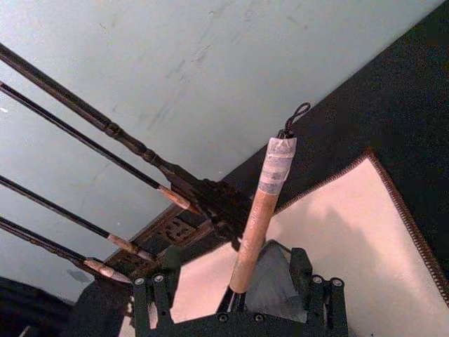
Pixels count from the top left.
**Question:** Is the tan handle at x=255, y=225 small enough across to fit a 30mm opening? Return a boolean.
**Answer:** true

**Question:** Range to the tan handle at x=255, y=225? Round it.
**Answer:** approximately 17cm

